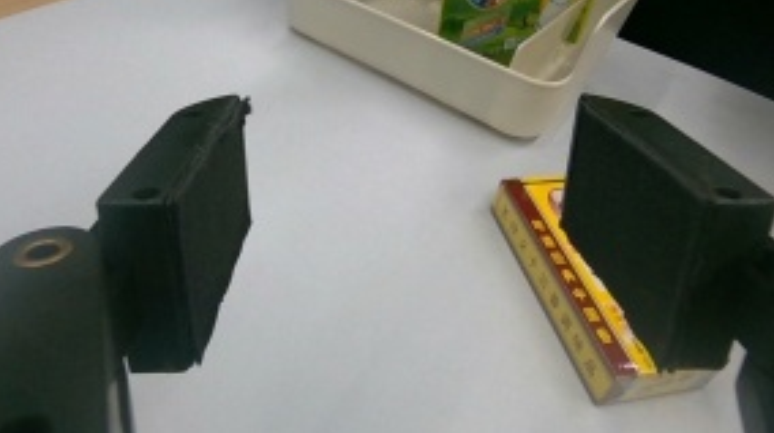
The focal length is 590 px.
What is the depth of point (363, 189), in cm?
33.5
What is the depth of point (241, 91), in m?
0.388
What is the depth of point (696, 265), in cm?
7.7
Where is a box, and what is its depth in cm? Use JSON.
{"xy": [609, 355], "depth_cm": 24.6}
